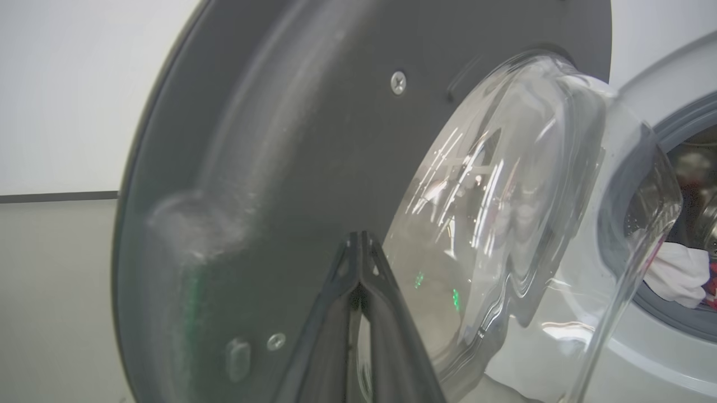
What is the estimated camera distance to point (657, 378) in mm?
394

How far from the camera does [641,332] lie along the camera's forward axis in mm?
405

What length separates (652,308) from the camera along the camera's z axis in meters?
0.392

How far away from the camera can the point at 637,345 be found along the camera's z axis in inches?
16.09

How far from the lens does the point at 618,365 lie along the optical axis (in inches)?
16.67
